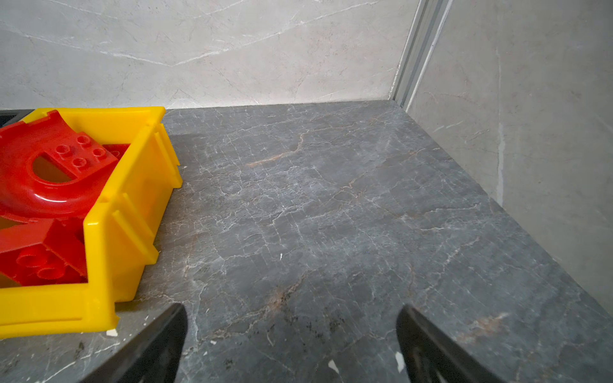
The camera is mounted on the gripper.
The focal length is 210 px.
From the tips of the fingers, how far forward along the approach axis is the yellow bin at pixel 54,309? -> 2.7 centimetres
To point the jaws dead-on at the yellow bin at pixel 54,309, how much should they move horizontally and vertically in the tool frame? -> 14.7 centimetres to the left; 3.3 centimetres down
